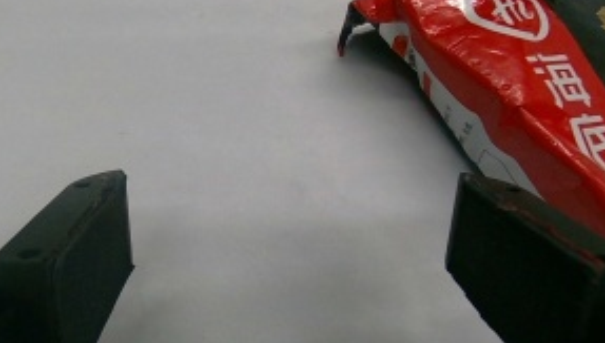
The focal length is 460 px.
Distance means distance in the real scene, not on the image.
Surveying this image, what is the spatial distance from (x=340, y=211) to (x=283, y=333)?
0.04 m

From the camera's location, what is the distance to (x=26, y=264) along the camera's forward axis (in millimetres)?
58

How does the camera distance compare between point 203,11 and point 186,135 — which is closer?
point 186,135

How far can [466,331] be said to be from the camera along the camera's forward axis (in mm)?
122

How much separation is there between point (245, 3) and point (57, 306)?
163mm

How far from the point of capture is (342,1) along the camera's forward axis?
205mm

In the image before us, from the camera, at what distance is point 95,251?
0.07m

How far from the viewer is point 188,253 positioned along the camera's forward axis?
4.79 inches

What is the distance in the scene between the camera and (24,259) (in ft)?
0.19

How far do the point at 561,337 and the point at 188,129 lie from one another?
114 mm

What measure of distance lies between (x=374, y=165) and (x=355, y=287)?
4.3 centimetres

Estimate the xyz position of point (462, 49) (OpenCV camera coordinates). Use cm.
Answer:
(4.6, -3.5, 13.9)

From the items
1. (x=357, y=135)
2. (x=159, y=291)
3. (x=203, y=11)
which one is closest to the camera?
(x=159, y=291)

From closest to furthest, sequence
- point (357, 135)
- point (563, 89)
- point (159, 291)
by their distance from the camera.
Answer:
point (159, 291) → point (563, 89) → point (357, 135)

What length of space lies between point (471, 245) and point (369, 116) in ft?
0.27

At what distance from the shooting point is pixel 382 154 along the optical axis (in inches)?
6.06

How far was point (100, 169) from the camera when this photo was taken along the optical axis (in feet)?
0.43

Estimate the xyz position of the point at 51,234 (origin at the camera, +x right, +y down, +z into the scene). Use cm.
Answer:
(-3.8, 1.0, 6.6)

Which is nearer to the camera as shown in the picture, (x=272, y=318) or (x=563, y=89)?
(x=272, y=318)

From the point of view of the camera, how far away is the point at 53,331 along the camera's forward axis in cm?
6.0

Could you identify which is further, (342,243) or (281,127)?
(281,127)

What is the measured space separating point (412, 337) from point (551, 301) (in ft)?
0.17

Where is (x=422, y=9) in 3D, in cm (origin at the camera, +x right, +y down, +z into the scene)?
(3.6, -5.0, 14.6)
